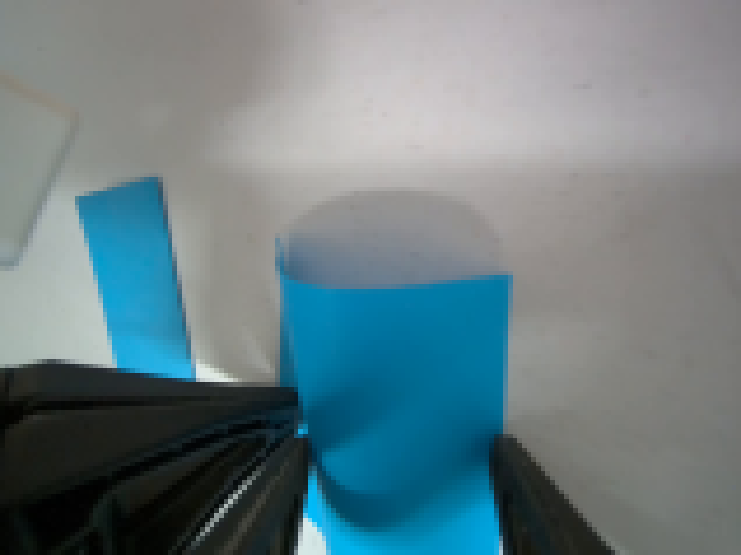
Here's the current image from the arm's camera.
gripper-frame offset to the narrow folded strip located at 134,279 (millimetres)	left: 145; up: 9; forward: 90
